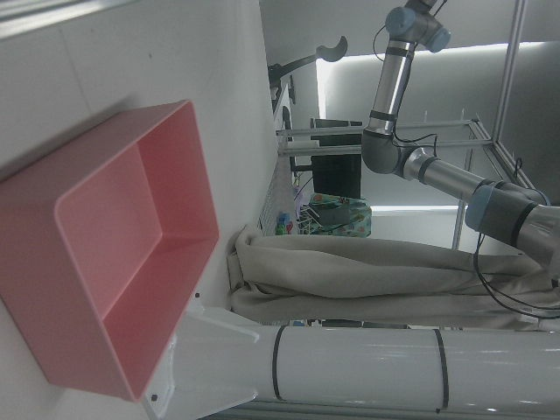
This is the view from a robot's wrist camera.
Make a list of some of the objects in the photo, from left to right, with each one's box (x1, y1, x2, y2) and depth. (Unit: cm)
1. pink rectangular box: [0, 102, 219, 401], 53.7 cm
2. beige cloth: [228, 227, 560, 329], 100.6 cm

